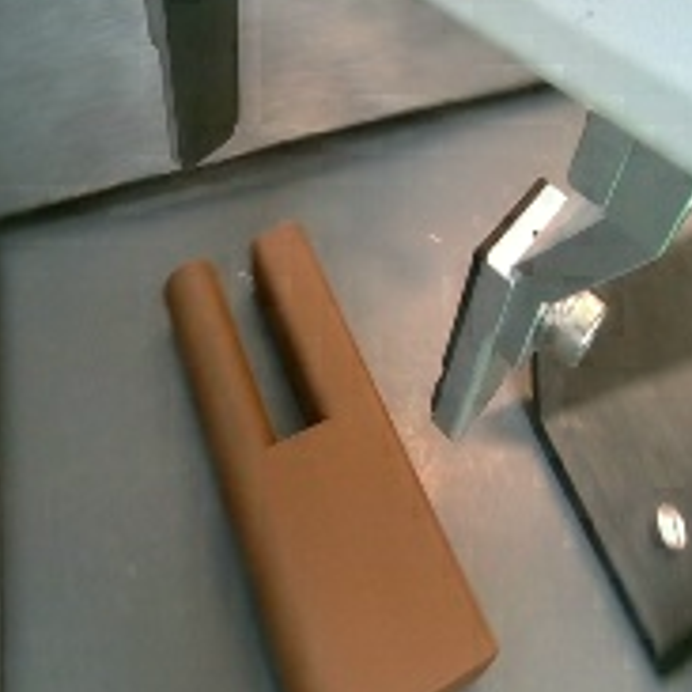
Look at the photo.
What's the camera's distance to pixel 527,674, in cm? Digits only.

20.0

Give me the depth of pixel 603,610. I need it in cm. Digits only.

21.4

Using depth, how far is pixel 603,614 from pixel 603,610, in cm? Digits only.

0.1

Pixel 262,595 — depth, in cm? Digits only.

18.4

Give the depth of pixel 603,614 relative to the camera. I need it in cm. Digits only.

21.4

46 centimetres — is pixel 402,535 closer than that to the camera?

yep

